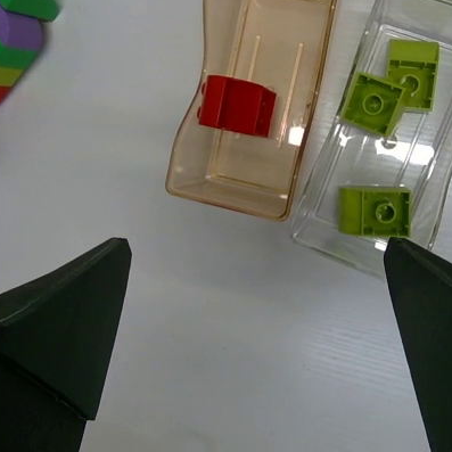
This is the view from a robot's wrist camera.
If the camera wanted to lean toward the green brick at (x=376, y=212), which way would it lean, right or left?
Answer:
Right
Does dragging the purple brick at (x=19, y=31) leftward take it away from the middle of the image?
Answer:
Yes
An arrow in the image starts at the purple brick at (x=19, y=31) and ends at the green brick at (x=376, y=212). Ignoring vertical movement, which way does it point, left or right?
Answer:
Right
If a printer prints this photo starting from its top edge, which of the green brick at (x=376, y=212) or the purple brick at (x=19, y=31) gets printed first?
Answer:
The purple brick
